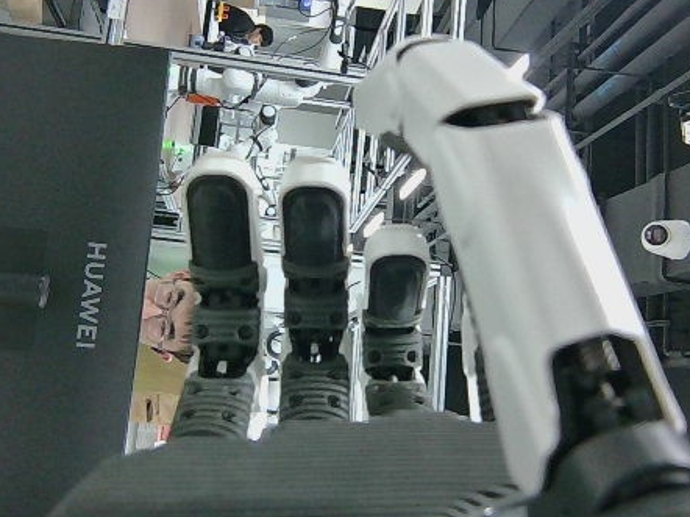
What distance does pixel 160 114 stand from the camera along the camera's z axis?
0.76 metres

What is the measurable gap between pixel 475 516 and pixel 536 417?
0.62 inches

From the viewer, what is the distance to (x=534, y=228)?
0.10 m

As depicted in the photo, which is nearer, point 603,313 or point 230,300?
point 603,313

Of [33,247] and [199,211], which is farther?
[33,247]

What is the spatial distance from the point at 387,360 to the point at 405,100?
0.333 feet

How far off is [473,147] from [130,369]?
68.1 centimetres

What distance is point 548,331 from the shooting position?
0.301 ft

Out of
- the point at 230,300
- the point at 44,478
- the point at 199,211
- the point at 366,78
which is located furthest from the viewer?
the point at 44,478

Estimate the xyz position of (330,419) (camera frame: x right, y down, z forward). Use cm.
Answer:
(-0.5, 5.0, 22.6)

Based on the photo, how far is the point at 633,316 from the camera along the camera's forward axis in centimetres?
9.6

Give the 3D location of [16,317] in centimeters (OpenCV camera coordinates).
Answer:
(-32.9, 5.9, 72.3)

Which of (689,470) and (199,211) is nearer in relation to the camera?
(689,470)

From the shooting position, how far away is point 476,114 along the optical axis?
11.3 centimetres

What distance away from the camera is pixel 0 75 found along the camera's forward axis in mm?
750

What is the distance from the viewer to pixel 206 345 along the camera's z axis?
0.19m

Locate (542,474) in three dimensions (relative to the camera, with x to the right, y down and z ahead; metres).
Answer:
(0.024, 0.026, 0.089)

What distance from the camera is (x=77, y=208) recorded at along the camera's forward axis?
2.425ft

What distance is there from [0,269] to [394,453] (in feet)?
2.28

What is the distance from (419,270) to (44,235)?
59.3 cm

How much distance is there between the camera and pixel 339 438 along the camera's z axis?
12.9 cm

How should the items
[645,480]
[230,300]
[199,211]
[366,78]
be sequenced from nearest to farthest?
[645,480], [366,78], [199,211], [230,300]
